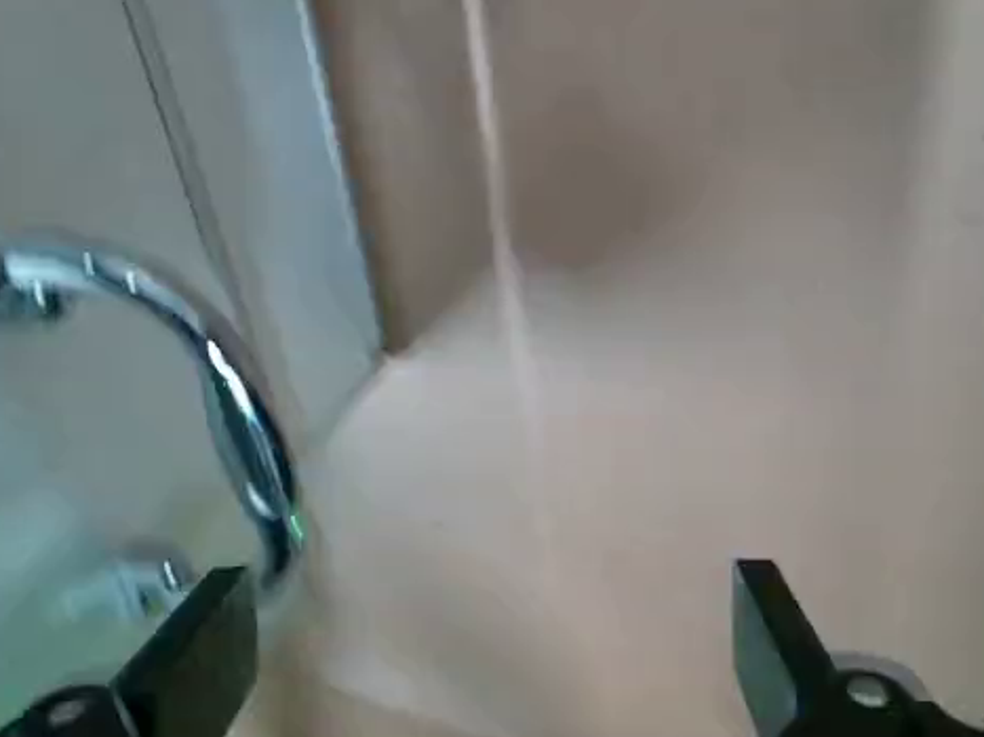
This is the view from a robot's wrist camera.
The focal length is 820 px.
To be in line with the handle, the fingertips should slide 6 inches left.
